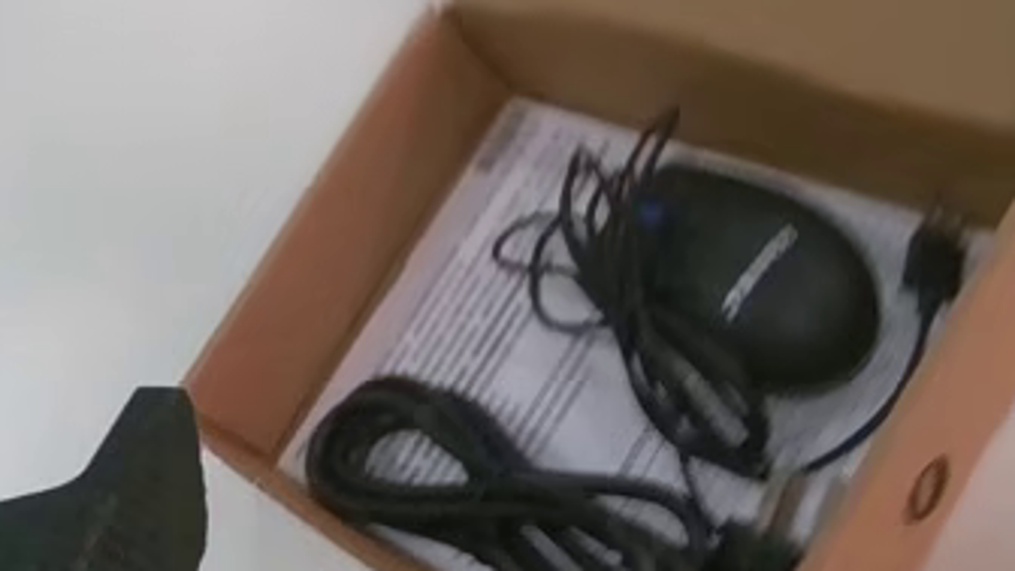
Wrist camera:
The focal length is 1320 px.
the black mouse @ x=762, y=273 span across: 4 cm
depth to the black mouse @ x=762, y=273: 36 cm
